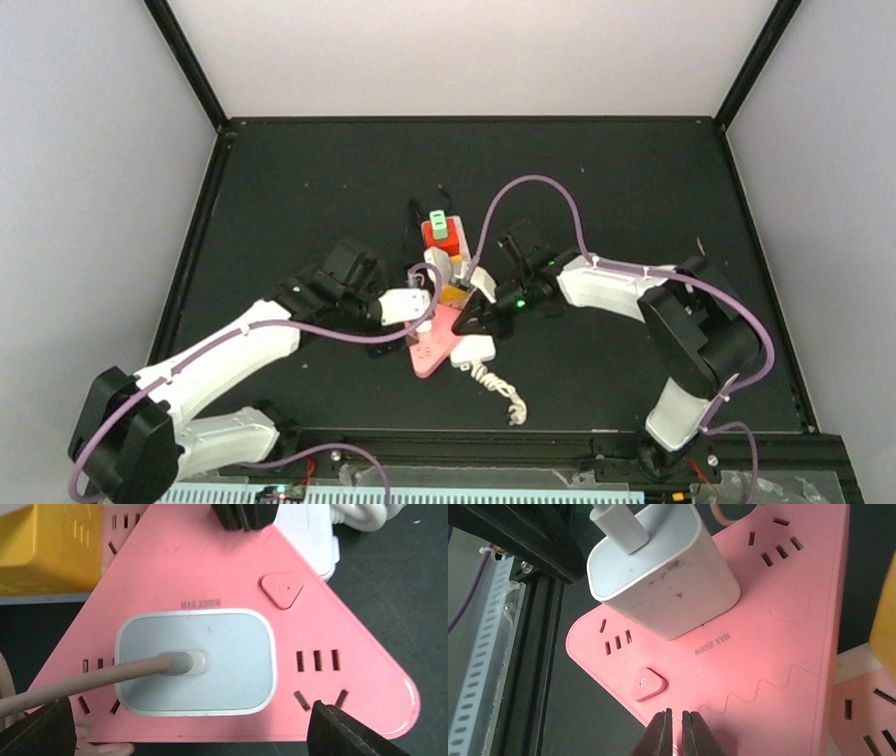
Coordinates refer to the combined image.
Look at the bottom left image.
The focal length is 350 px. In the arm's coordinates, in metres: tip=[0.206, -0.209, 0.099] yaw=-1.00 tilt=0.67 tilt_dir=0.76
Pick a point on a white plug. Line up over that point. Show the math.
White plug: pixel (198, 662)
Spot straight below the gripper: (191, 722)
Error right in the picture ≈ 0.004 m
Error up in the picture ≈ 0.017 m
Picture right, in the arm's axes = (cos(yaw), sin(yaw)) = (cos(-1.00), sin(-1.00)) = (0.540, -0.841)
Picture up, in the arm's axes = (-sin(yaw), cos(yaw)) = (0.841, 0.540)
Move = error right · picture right + error up · picture up = 0.004 · (0.540, -0.841) + 0.017 · (0.841, 0.540) = (0.016, 0.006) m
New position = tip + move = (0.206, -0.209) + (0.016, 0.006) = (0.222, -0.203) m
Distance to move = √(0.016² + 0.006²) = 0.017 m
Lined up before the move (within 0.02 m)? 0.017 < 0.02, so yes
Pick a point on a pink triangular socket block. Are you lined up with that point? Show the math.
Pink triangular socket block: pixel (281, 645)
Spot straight below the gripper: (191, 722)
Error right in the picture ≈ 0.028 m
Error up in the picture ≈ 0.025 m
Picture right, in the arm's axes = (cos(yaw), sin(yaw)) = (cos(-1.00), sin(-1.00)) = (0.540, -0.841)
Picture up, in the arm's axes = (-sin(yaw), cos(yaw)) = (0.841, 0.540)
Move = error right · picture right + error up · picture up = 0.028 · (0.540, -0.841) + 0.025 · (0.841, 0.540) = (0.036, -0.010) m
New position = tip + move = (0.206, -0.209) + (0.036, -0.010) = (0.242, -0.219) m
Distance to move = √(0.036² + (-0.010)²) = 0.037 m
Lined up (within 0.02 m)? 0.037 ≥ 0.02, so no
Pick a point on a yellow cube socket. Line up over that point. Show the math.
Yellow cube socket: pixel (61, 546)
Spot straight below the gripper: (191, 722)
Error right in the picture ≈ -0.056 m
Error up in the picture ≈ 0.063 m
Picture right, in the arm's axes = (cos(yaw), sin(yaw)) = (cos(-1.00), sin(-1.00)) = (0.540, -0.841)
Picture up, in the arm's axes = (-sin(yaw), cos(yaw)) = (0.841, 0.540)
Move = error right · picture right + error up · picture up = -0.056 · (0.540, -0.841) + 0.063 · (0.841, 0.540) = (0.023, 0.081) m
New position = tip + move = (0.206, -0.209) + (0.023, 0.081) = (0.229, -0.128) m
Distance to move = √(0.023² + 0.081²) = 0.084 m
Lined up before the move (within 0.02 m)? 0.084 ≥ 0.02, so no
